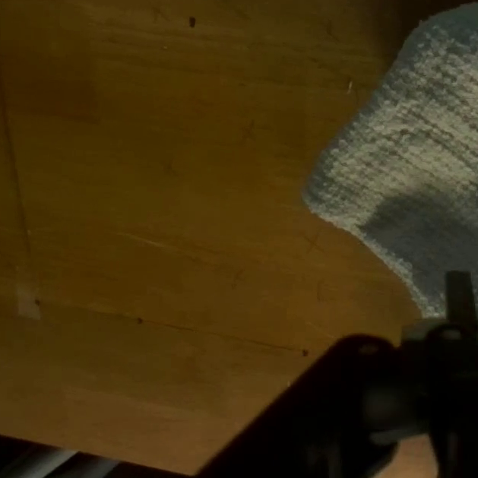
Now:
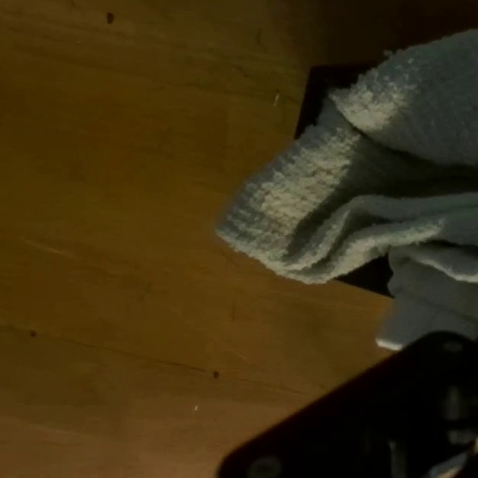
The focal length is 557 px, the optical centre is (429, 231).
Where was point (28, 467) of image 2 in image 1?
[143, 442]
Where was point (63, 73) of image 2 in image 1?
[153, 77]
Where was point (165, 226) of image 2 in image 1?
[252, 216]
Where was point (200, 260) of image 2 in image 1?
[285, 246]
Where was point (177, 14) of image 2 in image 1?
[253, 12]
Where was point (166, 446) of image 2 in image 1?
hidden
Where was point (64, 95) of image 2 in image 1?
[155, 98]
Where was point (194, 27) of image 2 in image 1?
[269, 23]
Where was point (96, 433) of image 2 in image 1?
[201, 410]
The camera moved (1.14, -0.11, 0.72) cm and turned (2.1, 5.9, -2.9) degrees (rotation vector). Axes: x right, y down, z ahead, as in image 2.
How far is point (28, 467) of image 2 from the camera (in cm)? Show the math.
Same point in image 1: (143, 442)
Lens distortion: small
Without the rotation = (143, 442) rotated by (-2.1, -5.9, 2.9) degrees = (49, 462)
Disparity in x = 49 - 28 = 21 px
Pixels from centre = 49 - 429 = -380 px
Depth = (focal length * move right - pixels from centre * move ahead) / disparity = (557 * 1.14 - (-380) * 0.72) / 21 = (634.98 - (-273.6)) / 21 = 908.58 / 21 = 43.3 cm
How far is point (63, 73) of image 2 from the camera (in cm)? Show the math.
Same point in image 1: (153, 77)
Lens distortion: small
Without the rotation = (153, 77) rotated by (-2.1, -5.9, 2.9) degrees = (89, 75)
Disparity in x = 89 - 63 = 26 px
Pixels from centre = 89 - 429 = -340 px
Depth = (focal length * move right - pixels from centre * move ahead) / disparity = (557 * 1.14 - (-340) * 0.72) / 26 = (634.98 - (-244.8)) / 26 = 879.78 / 26 = 33.8 cm
